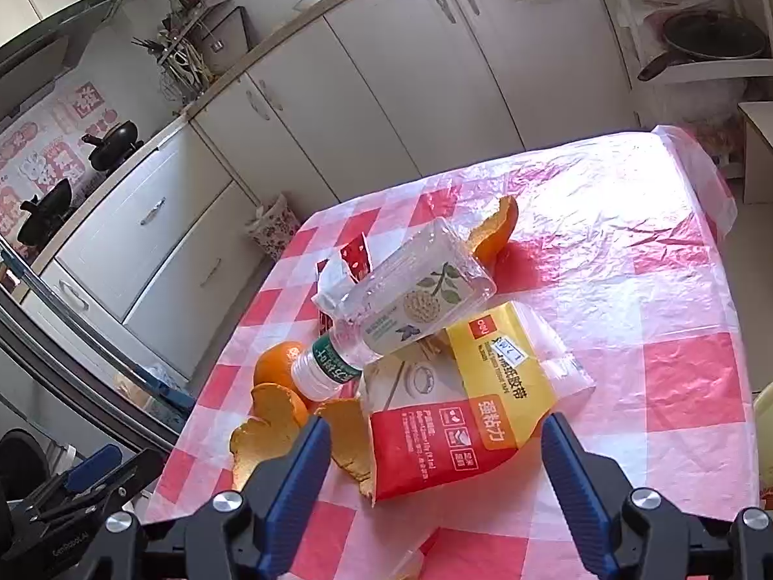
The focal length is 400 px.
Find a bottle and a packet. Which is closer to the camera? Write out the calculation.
Bottle: pixel (398, 298), depth ≈ 24.9 cm
Packet: pixel (469, 408), depth ≈ 21.0 cm
Compare the depths: 21.0 < 24.9
Closer: packet
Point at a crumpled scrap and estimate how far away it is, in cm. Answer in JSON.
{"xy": [398, 570], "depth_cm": 17.7}
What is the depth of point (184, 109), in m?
1.50
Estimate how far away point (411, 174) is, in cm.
131.6
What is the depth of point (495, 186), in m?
0.39
